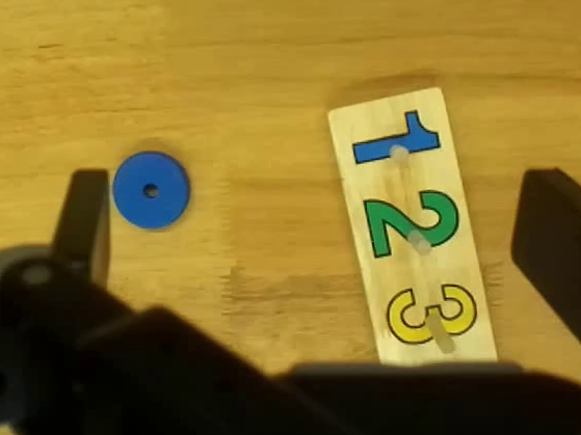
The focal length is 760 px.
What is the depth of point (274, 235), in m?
0.381
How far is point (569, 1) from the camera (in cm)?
35.6
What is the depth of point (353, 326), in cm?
37.9
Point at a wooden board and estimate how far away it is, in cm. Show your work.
Location: (403, 191)
Opposite edges: (354, 246), (469, 222)
Apparent size = √((469 - 354)² + (246 - 222)²) = 117 px
Real size ≈ 5.5 cm
Depth = focal length × real size / apparent size = 760 × 5.5 / 117 = 35.7 cm
